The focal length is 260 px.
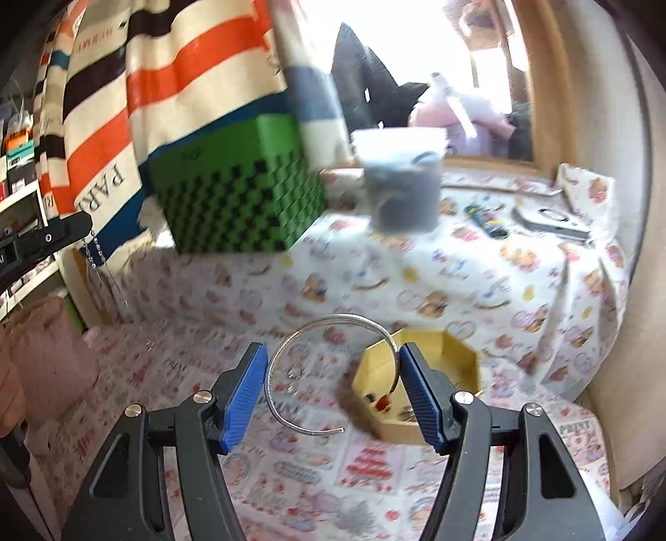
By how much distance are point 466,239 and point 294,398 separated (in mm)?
244

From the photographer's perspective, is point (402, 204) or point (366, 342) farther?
point (366, 342)

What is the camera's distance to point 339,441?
206mm

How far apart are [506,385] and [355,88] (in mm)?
639

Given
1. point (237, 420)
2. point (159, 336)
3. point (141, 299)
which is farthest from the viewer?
point (141, 299)

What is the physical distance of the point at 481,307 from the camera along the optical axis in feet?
0.76

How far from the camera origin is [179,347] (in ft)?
1.11

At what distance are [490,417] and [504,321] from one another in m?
0.22

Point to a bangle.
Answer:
[329,377]

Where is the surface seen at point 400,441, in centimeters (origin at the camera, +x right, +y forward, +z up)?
(6.0, 19.1, -14.4)

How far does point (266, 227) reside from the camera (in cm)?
23.6

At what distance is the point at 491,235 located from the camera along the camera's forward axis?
215mm

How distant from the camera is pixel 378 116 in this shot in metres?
0.47

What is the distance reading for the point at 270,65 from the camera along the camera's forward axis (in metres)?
0.25

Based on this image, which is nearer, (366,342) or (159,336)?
(366,342)

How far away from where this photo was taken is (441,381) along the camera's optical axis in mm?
84

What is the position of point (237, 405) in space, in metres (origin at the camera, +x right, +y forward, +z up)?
(-0.034, 0.078, -0.044)

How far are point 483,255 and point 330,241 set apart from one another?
0.491 feet
